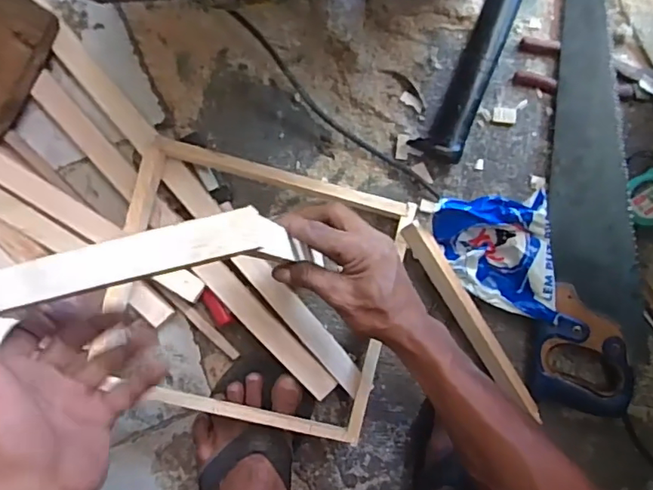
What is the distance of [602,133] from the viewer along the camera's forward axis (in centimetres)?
53.2

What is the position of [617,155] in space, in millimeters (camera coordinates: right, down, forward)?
(298, -92, 523)

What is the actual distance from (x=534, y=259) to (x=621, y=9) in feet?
0.880

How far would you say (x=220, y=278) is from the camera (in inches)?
23.36

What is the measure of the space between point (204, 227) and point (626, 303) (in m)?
0.424

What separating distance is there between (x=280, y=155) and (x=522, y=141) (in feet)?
0.862

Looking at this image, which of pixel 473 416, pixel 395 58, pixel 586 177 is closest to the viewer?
pixel 473 416

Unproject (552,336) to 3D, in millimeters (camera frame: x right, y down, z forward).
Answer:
(241, 97, 533)

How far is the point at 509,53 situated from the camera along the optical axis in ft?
1.884

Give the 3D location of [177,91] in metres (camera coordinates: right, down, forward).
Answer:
(-0.152, -0.159, 0.643)

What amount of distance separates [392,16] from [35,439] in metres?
0.495

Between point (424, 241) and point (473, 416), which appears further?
point (424, 241)

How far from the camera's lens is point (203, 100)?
641 millimetres

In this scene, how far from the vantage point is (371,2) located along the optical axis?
59.1 cm

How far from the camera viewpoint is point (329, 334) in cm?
58.6

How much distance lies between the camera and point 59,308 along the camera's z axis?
412mm

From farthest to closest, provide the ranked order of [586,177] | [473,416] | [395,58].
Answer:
[395,58], [586,177], [473,416]

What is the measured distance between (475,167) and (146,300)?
0.378 meters

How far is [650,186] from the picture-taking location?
0.512m

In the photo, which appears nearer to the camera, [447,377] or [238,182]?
[447,377]

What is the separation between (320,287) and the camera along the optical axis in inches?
17.81

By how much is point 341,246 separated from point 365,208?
0.162m

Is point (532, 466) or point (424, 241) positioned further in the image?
point (424, 241)
